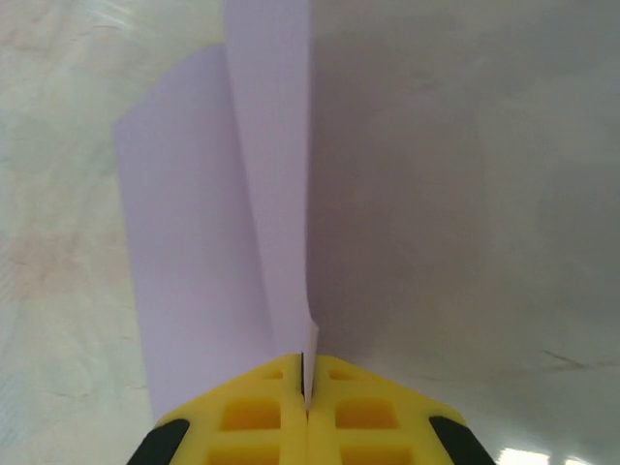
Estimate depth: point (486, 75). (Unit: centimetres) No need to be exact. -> It's roughly 10 cm from the lens.
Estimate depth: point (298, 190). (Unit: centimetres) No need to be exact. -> It's roughly 14 cm from the lens.
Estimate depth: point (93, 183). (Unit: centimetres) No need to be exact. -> It's roughly 22 cm from the lens.
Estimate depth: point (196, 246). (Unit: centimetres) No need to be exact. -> It's roughly 17 cm from the lens.
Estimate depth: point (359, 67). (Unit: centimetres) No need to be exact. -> It's roughly 12 cm from the lens.
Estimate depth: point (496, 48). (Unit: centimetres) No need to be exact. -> It's roughly 10 cm from the lens.
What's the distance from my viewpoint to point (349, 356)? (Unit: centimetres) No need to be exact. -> The depth is 13 cm.
